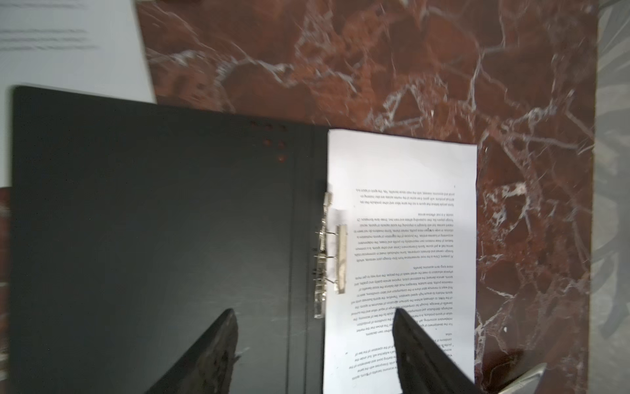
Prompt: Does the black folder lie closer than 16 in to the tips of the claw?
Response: yes

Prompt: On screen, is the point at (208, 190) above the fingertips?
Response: yes

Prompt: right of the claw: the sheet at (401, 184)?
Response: yes

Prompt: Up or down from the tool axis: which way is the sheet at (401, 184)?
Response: down

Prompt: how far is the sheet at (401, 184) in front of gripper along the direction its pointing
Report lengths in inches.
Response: 7.5 in

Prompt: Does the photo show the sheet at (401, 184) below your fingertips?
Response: no

